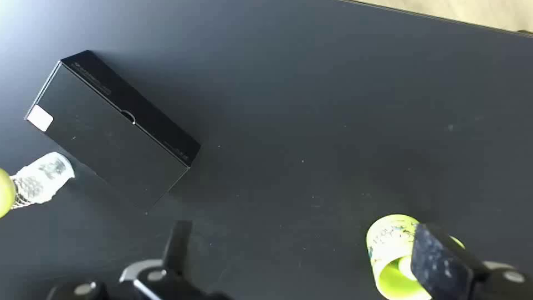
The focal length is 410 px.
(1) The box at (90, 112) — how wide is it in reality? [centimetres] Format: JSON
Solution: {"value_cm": 12.0}
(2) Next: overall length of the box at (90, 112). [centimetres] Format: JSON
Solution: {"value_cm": 19.9}
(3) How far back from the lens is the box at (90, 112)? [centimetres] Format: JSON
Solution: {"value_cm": 50.5}
